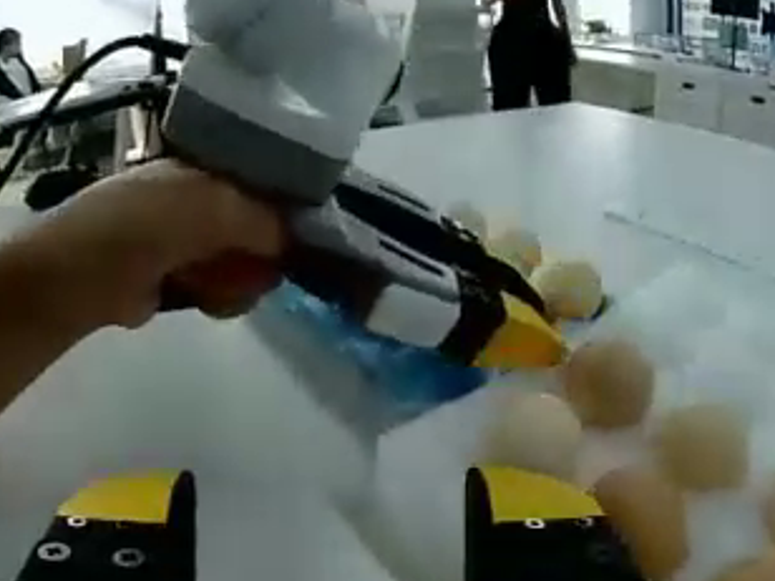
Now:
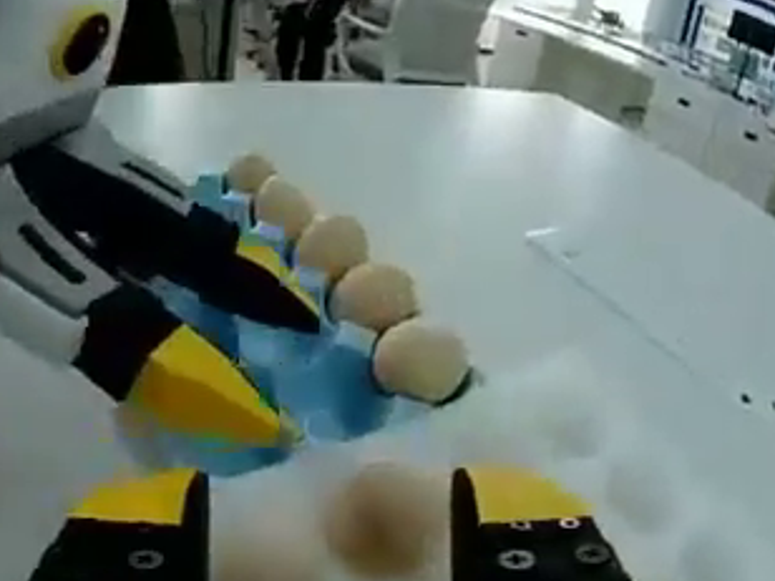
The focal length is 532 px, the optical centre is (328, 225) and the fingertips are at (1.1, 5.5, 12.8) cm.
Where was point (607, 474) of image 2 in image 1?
[740, 333]
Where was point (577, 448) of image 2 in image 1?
[708, 323]
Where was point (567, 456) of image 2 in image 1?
[702, 329]
